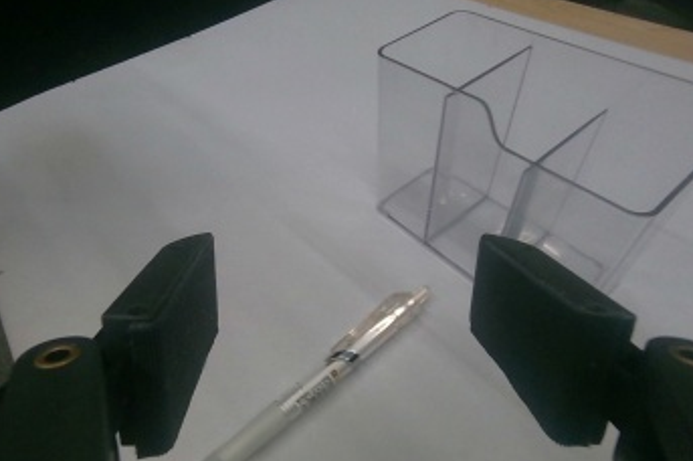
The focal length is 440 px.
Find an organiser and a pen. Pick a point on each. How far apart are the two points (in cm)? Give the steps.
Organiser: at (538, 142), depth ≈ 22.3 cm
Pen: at (399, 310), depth ≈ 22.2 cm
Difference in the image plane ≈ 11.1 cm
Depth difference = 22.3 − 22.2 = 0.1 cm
Distance = √(difference in the image plane² + depth difference²) = √(11.1² + 0.1²) = 11.1 cm
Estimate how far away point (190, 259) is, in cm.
8.5
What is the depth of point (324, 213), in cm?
27.8
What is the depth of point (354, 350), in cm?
21.0
